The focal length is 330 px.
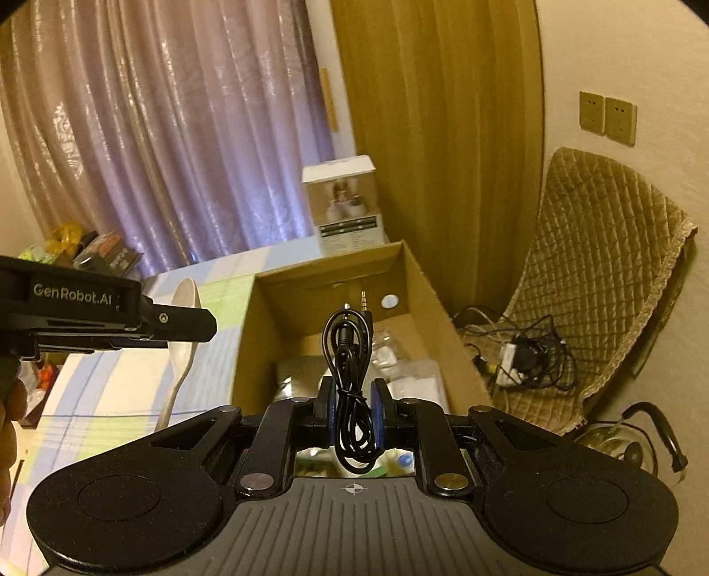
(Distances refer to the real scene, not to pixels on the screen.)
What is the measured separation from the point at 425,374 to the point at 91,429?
550 mm

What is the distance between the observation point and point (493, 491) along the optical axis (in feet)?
0.169

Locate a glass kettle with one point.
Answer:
(629, 439)

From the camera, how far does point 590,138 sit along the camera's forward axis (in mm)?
516

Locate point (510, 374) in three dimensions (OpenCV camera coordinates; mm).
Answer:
(368, 155, 707)

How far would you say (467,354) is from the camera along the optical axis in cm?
26.8

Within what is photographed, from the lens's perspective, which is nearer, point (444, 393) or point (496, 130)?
point (444, 393)

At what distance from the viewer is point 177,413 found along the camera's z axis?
432 mm

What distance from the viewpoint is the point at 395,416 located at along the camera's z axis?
0.320ft

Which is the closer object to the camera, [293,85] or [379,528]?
[379,528]

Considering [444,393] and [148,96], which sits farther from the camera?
[148,96]

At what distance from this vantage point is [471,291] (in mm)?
960

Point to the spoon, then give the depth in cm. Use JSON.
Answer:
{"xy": [183, 350], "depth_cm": 17.4}

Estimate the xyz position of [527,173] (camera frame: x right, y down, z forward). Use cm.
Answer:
(46.0, -35.7, 74.1)

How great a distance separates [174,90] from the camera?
3.591 ft

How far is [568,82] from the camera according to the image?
19.82 inches

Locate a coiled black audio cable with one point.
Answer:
[348,341]

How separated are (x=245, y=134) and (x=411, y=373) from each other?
139.6 centimetres

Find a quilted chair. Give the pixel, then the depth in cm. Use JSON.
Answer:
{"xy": [598, 275], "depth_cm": 54.1}

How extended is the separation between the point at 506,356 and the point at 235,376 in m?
0.621

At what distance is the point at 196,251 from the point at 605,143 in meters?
1.737
